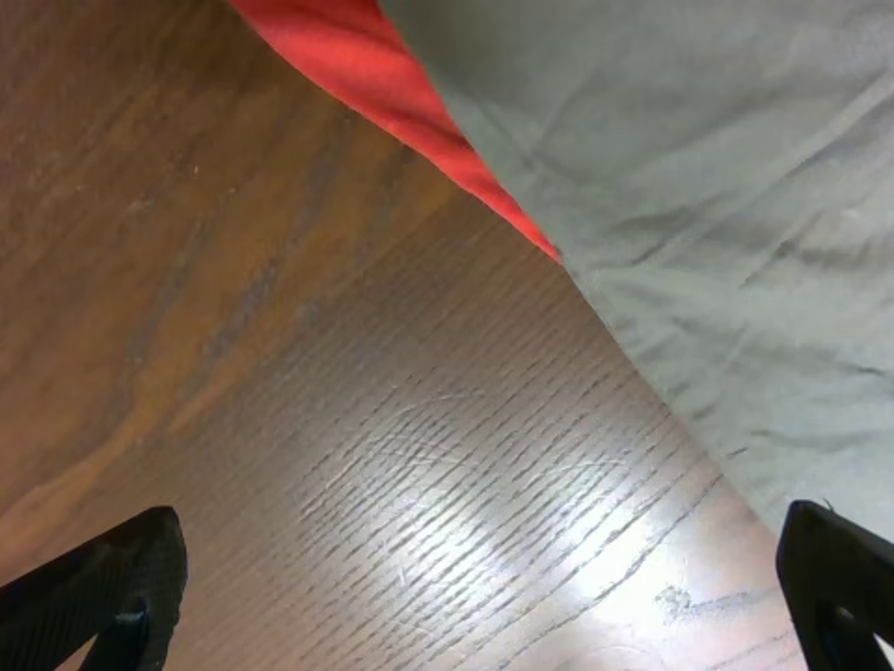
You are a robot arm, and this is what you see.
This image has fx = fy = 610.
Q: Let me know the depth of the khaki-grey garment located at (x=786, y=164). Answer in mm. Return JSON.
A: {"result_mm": 193}
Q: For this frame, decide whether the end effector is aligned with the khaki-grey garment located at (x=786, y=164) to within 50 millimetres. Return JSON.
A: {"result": false}
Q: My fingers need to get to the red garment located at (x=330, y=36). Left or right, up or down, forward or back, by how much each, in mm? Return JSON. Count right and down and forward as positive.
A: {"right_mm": -45, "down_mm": -77, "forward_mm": 131}
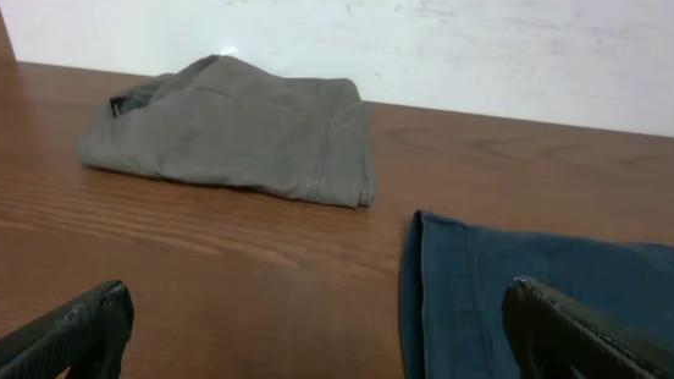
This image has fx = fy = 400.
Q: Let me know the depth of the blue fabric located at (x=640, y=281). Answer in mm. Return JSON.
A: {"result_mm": 313}
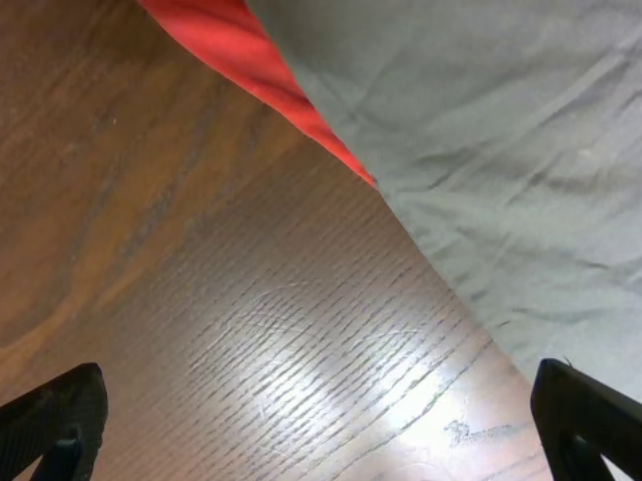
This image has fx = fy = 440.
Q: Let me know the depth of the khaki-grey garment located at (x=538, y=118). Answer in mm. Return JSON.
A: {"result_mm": 193}
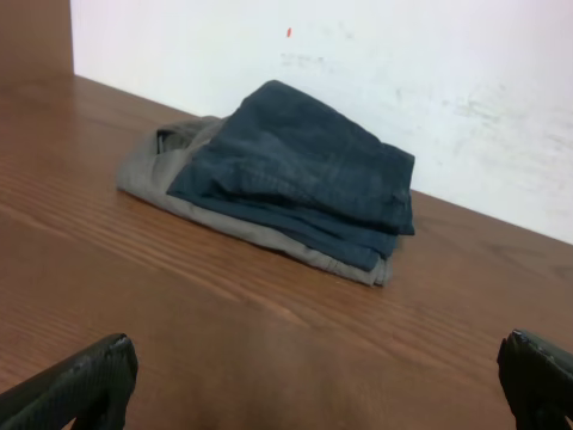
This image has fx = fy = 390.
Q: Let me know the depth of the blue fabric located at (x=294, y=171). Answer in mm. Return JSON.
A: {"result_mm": 393}
